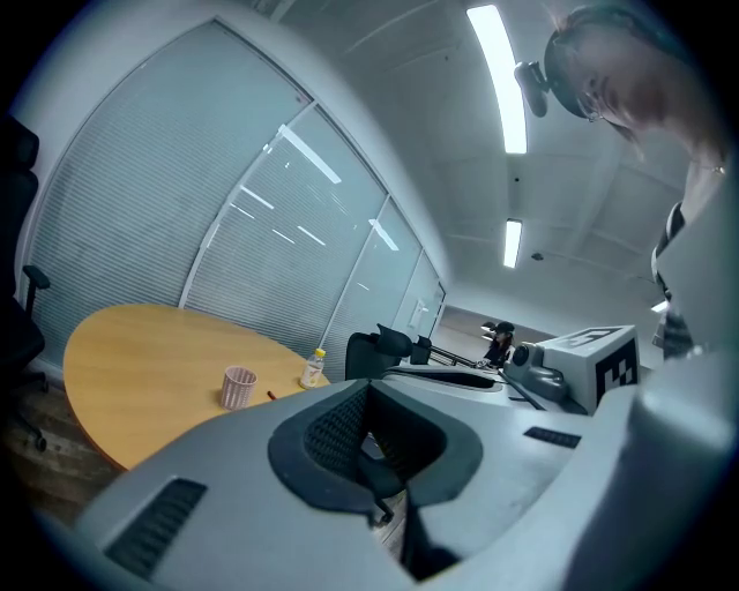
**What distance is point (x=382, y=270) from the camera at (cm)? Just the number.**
191.8

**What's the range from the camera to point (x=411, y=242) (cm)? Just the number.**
222.2

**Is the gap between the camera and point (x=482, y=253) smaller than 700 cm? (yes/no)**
yes

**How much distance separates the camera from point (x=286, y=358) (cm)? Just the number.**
83.6

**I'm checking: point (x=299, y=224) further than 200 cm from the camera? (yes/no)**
no

